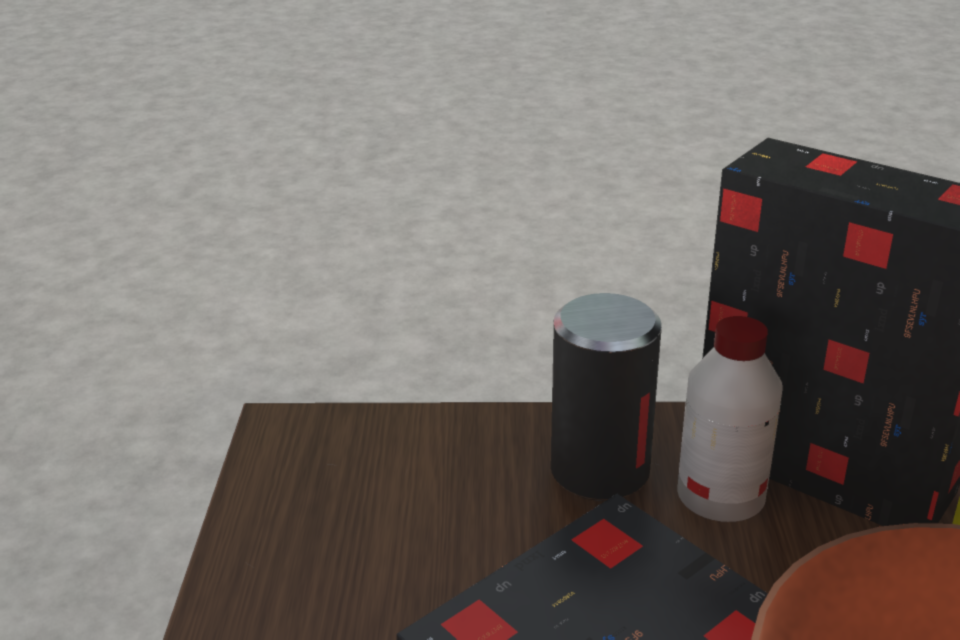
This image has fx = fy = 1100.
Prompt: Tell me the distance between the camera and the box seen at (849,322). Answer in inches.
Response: Approximately 25.1 in.

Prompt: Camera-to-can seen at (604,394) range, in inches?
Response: Approximately 26.1 in.

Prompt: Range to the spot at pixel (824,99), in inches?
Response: Approximately 146.4 in.

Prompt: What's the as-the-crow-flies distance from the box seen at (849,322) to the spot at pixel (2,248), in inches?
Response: Approximately 105.6 in.

